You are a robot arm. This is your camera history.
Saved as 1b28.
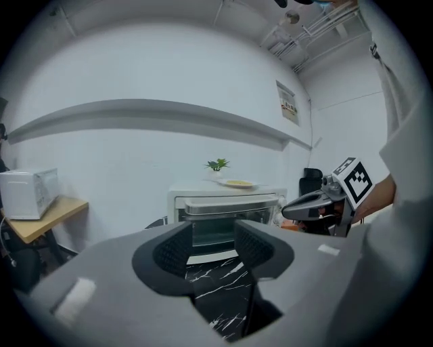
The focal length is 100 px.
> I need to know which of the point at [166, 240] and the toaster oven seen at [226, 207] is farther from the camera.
the toaster oven seen at [226, 207]
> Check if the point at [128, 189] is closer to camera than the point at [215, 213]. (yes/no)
no
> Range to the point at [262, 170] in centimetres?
around 104.4 cm
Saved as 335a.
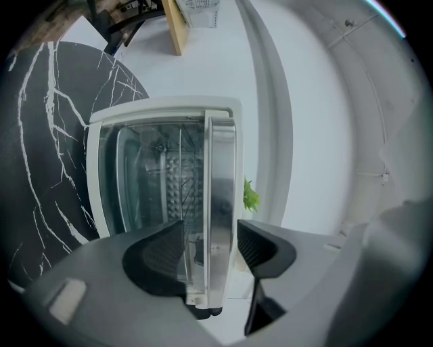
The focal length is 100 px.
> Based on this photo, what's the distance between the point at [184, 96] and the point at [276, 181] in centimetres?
around 80.5 cm
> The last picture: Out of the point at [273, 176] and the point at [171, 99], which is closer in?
the point at [171, 99]
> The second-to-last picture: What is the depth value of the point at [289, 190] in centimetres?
around 115.3 cm
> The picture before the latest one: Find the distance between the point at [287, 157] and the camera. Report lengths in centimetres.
around 112.5 cm
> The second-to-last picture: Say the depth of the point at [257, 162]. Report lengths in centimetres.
around 101.2 cm
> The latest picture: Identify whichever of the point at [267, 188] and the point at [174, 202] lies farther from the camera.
the point at [267, 188]
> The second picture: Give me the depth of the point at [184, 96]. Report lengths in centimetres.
around 10.7 cm
